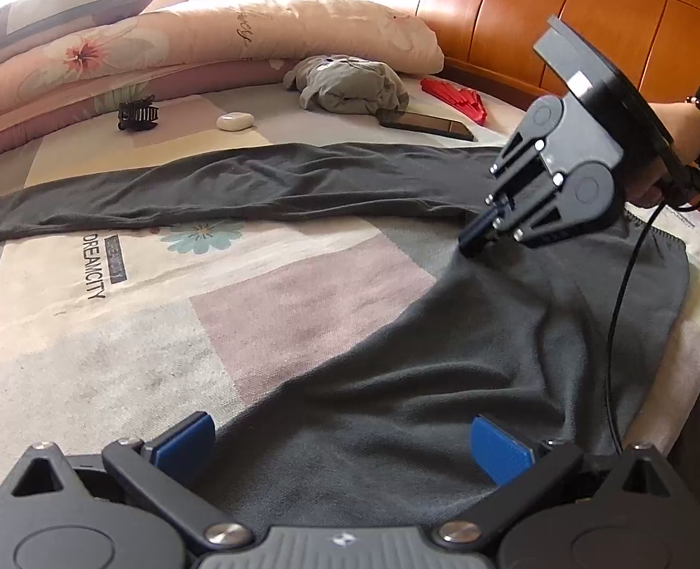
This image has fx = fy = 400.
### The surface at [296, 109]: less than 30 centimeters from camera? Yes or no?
no

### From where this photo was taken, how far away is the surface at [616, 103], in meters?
0.154 meters

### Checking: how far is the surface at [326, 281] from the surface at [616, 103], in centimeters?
22.7 centimeters

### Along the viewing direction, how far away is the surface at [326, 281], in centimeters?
29.3 centimeters

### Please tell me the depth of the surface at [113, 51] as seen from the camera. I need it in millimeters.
553 millimeters

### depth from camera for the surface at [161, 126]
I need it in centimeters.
57.0 centimeters

